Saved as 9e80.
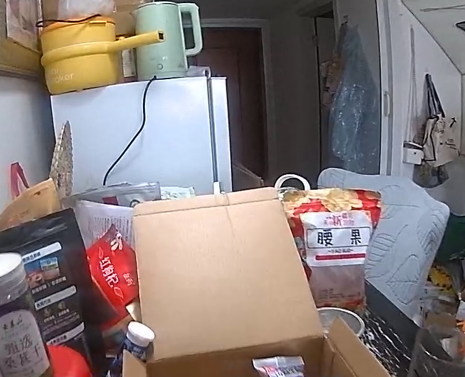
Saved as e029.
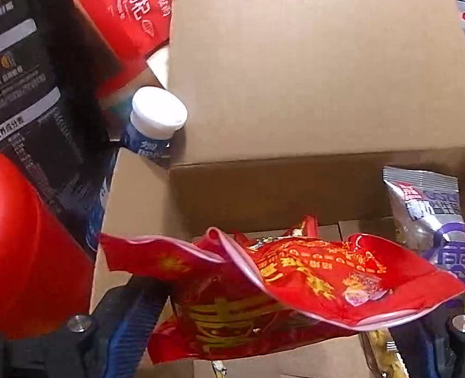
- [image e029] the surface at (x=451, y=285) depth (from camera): 77mm.
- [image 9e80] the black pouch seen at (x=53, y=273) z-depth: 385mm.
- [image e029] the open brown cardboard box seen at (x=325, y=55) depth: 208mm.
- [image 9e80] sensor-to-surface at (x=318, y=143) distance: 3292mm.
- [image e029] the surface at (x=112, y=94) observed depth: 218mm.
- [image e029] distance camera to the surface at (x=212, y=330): 106mm.
